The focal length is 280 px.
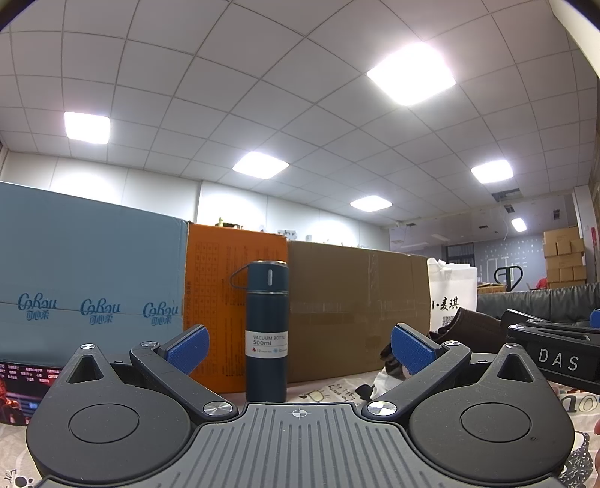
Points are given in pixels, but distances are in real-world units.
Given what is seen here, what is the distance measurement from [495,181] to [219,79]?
12.809ft

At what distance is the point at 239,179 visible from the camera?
13.131ft

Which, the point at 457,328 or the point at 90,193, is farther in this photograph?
the point at 90,193

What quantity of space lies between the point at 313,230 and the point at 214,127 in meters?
2.851

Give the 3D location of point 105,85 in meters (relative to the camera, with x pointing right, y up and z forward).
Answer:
(-1.772, 1.561, 1.695)

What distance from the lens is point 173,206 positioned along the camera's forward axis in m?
3.688

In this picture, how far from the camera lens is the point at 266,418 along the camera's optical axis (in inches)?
2.38

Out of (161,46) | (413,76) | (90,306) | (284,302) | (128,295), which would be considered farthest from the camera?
(413,76)

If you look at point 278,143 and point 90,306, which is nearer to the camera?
point 90,306

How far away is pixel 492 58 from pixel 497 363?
8.079 ft

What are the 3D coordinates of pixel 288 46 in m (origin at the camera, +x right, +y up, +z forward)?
(-0.095, 1.539, 1.610)

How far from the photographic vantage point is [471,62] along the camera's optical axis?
1464 mm

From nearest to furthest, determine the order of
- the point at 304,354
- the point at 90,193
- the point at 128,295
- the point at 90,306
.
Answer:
1. the point at 90,306
2. the point at 128,295
3. the point at 304,354
4. the point at 90,193

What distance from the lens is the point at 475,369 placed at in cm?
8.1

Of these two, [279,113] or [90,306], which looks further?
[279,113]

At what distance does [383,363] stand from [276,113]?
8.316 feet

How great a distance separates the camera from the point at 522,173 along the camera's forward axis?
297.5 centimetres

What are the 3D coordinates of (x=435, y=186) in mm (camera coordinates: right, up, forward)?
(2071, 1117, 3885)

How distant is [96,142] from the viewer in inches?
100.76

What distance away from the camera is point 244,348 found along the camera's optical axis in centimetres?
45.4

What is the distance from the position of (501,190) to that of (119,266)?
4922 millimetres

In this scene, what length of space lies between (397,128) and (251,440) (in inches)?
121.24

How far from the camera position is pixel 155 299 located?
0.335 meters
